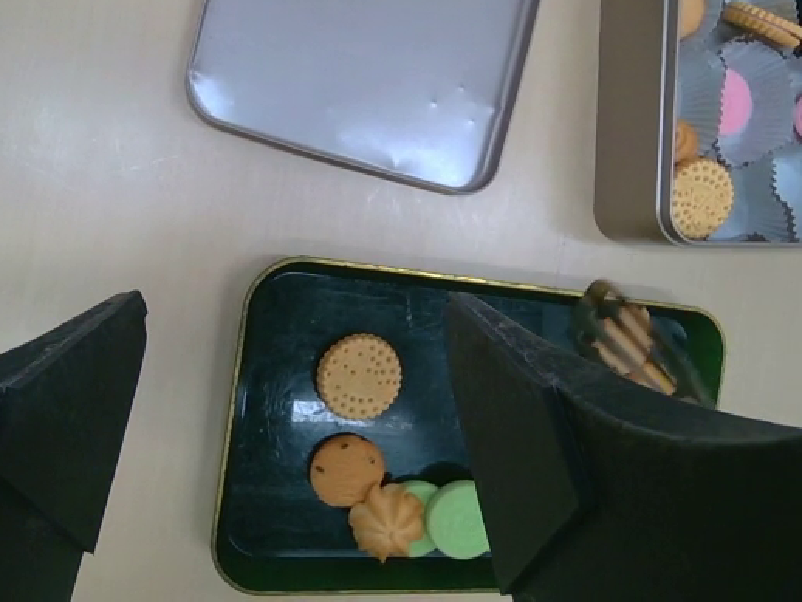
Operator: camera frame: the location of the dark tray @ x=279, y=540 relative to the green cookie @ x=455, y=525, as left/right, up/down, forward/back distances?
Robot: left by 100mm, down by 7mm, back by 3mm
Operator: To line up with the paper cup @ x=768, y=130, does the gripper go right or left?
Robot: right
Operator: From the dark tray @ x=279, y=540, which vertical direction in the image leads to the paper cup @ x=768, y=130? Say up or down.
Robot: up
